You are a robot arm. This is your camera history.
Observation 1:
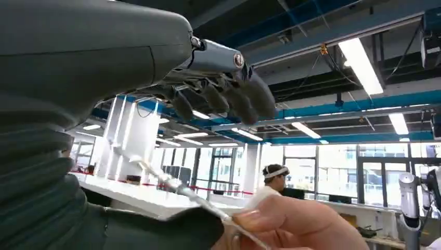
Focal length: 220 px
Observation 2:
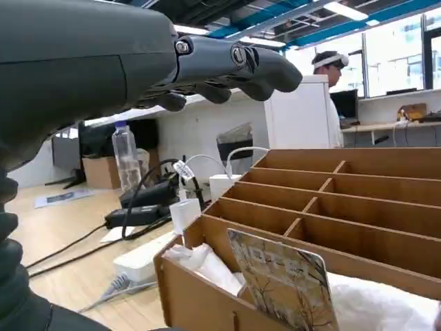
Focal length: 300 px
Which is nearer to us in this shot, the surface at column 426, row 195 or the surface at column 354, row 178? The surface at column 426, row 195.
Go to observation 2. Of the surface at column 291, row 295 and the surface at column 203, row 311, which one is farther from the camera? The surface at column 203, row 311.
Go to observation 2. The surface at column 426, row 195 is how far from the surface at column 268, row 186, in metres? 0.12 m.
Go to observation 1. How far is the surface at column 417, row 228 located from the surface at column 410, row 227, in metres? 0.04 m.
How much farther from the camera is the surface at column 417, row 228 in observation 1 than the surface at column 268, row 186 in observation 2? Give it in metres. 1.04 m.
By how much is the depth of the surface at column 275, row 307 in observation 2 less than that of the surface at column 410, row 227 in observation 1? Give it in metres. 1.19 m.
